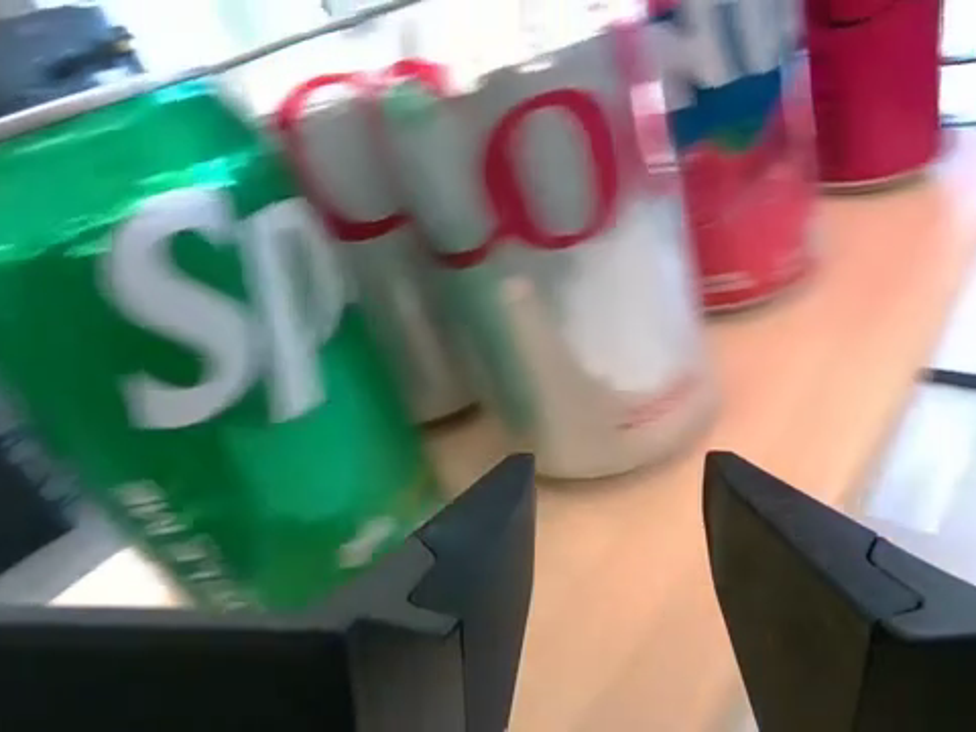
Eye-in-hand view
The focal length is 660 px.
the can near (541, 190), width 5.9 cm
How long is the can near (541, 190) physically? 9.8 cm
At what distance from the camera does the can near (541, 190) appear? 13.4 cm
